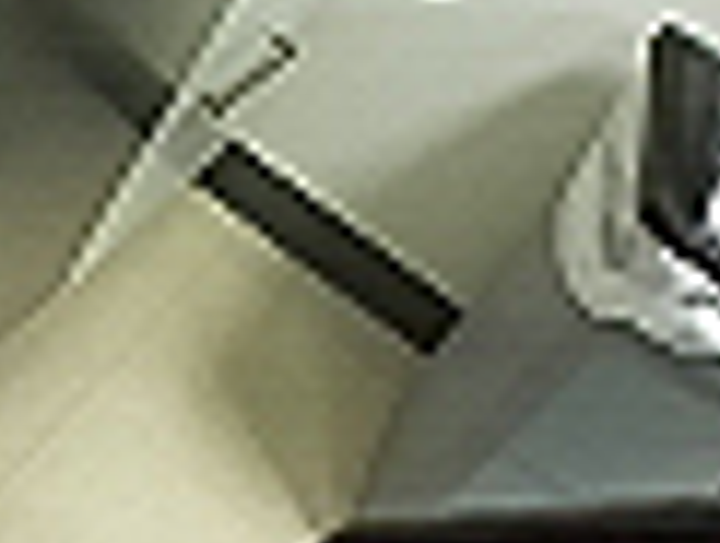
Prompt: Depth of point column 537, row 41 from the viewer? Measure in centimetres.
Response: 147.5 centimetres.

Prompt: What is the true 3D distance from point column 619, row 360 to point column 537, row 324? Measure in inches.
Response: 6.8 inches.

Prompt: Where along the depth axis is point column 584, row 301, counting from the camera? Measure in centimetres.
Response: 100.6 centimetres.

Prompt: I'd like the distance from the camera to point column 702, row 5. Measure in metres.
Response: 1.386 metres.

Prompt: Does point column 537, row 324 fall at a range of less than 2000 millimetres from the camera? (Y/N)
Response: Y.

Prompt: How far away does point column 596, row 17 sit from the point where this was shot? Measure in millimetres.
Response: 1438 millimetres.

